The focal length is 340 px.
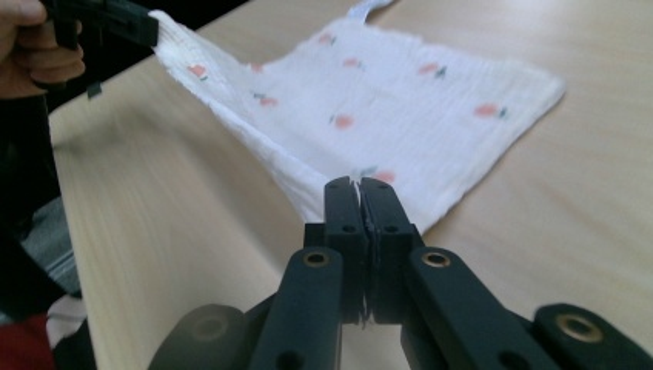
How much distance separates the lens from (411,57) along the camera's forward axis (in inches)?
12.71

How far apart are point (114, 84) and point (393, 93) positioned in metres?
0.43

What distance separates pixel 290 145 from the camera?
27.6 cm

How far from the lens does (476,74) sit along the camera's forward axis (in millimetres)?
279

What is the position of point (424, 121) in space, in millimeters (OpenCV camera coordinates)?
(76, -49, 258)

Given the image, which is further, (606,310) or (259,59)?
(259,59)

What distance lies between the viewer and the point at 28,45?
0.932 feet

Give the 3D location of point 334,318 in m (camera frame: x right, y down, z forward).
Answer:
(0.001, 0.021, 0.053)

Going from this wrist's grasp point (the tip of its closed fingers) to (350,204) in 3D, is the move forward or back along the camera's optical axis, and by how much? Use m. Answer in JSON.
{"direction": "back", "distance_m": 0.021}

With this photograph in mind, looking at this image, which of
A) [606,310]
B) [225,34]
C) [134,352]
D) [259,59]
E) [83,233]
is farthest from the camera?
[225,34]

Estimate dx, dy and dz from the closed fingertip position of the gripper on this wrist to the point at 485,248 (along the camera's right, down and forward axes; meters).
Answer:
(0.076, 0.028, 0.065)

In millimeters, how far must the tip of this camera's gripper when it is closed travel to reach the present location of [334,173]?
130

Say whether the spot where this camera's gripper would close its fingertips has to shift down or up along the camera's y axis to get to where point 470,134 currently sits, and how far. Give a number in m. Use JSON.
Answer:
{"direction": "up", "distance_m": 0.042}

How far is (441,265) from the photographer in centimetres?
6.7

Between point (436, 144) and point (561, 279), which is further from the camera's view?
point (436, 144)

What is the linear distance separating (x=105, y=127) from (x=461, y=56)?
409mm

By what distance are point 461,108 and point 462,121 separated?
1.5 centimetres

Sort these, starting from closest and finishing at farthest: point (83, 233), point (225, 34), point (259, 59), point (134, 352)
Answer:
point (134, 352) → point (83, 233) → point (259, 59) → point (225, 34)

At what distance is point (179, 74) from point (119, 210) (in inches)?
5.02

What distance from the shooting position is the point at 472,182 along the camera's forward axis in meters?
0.21

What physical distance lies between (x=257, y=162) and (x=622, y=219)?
0.771 feet

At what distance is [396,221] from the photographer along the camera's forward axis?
82 mm

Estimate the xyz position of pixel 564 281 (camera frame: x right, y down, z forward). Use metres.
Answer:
(0.113, 0.046, 0.157)

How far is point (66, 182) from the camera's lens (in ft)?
1.12

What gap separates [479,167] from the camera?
8.43 inches

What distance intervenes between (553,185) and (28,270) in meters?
0.57

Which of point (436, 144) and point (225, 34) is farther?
point (225, 34)
